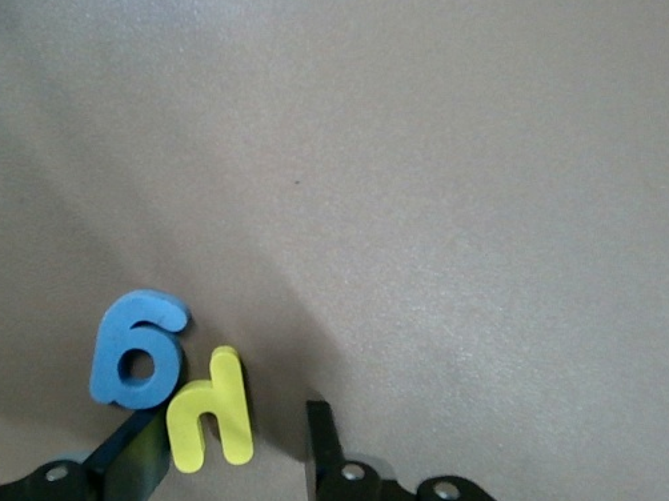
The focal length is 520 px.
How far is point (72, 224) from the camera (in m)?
0.142
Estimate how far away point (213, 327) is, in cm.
14.8
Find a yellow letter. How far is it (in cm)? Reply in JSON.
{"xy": [220, 395], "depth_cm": 14.0}
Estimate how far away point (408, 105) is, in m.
0.143
